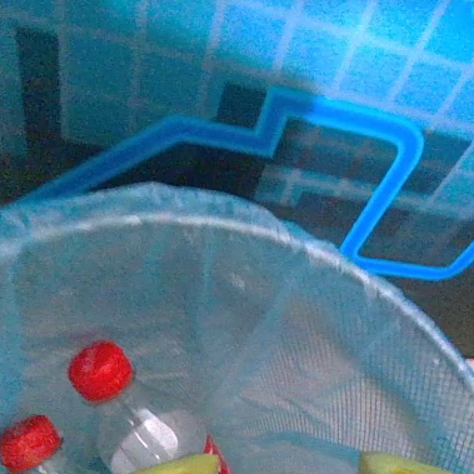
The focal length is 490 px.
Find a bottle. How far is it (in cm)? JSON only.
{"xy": [146, 428], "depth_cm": 29.4}
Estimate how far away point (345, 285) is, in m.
0.239
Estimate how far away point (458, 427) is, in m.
0.226
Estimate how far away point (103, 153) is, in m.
0.309
